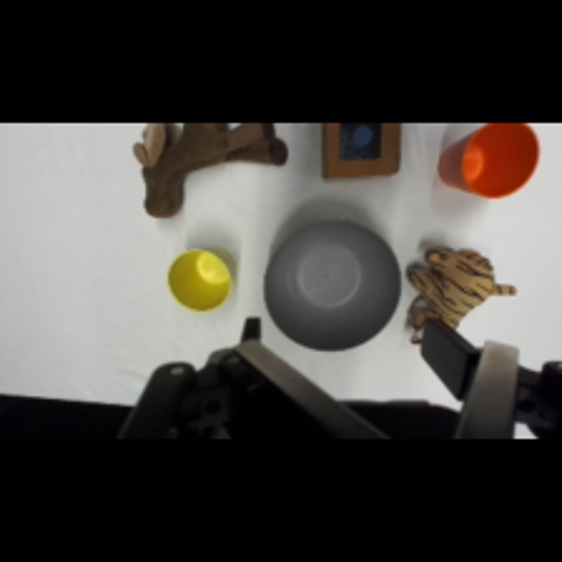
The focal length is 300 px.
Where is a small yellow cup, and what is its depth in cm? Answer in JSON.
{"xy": [199, 279], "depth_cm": 44.4}
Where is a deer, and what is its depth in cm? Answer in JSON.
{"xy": [201, 156], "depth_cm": 36.0}
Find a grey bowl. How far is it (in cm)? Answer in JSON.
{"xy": [332, 284], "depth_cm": 44.9}
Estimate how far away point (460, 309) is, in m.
0.40
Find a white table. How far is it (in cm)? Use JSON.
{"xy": [76, 252], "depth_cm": 45.2}
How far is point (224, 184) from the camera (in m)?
0.42
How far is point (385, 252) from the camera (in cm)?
39.1
